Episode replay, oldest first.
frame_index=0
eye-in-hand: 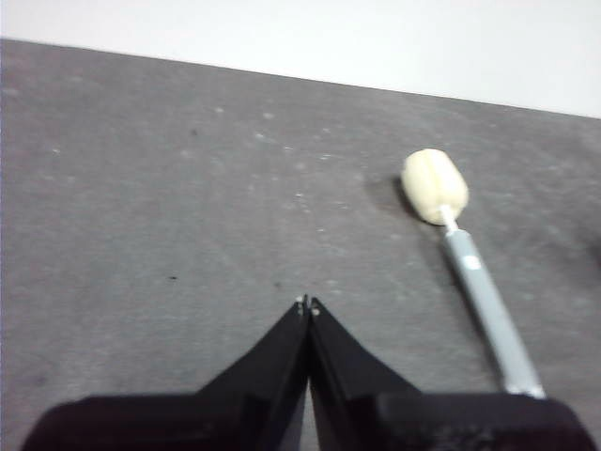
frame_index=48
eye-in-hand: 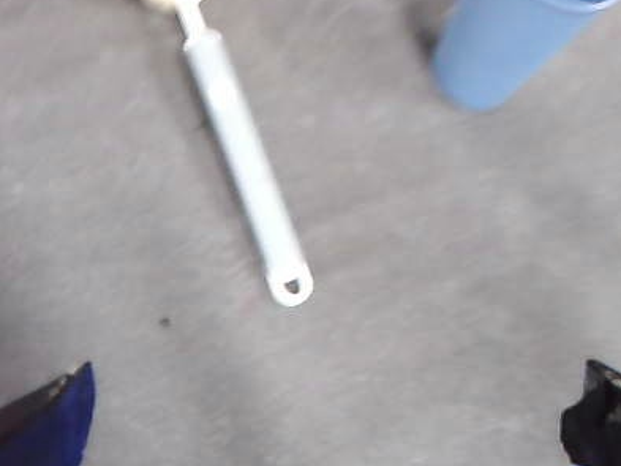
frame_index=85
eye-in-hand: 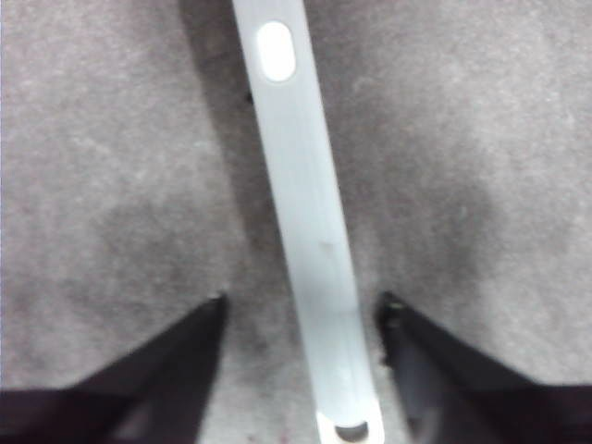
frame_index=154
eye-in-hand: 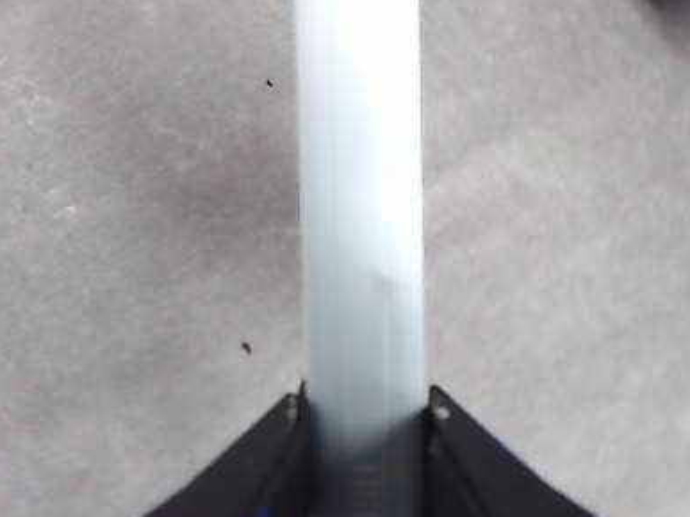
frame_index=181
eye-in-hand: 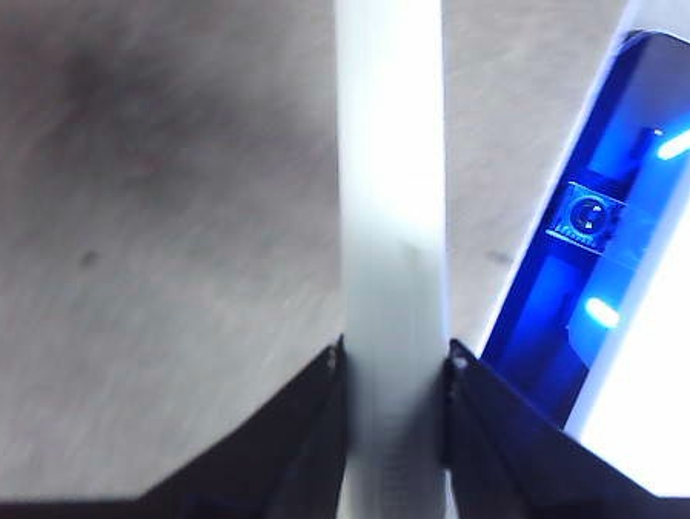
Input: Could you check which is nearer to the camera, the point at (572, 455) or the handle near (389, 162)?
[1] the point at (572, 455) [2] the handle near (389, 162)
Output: 1
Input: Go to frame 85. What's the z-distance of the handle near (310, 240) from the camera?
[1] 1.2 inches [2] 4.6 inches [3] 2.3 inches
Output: 2
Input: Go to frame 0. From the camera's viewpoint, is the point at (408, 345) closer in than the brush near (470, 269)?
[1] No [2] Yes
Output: 2
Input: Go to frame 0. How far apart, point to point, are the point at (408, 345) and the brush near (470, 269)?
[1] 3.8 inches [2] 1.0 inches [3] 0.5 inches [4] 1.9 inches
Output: 1
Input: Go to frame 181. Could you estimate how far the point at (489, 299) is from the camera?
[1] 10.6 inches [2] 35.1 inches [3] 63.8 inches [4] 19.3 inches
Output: 1
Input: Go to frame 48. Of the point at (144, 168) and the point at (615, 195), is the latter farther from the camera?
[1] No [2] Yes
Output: 2
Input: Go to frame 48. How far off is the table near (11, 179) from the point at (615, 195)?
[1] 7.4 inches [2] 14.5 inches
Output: 2
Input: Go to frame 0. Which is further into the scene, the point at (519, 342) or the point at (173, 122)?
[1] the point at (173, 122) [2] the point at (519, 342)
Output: 1
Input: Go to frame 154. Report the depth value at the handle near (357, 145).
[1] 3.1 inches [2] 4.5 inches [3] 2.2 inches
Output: 2
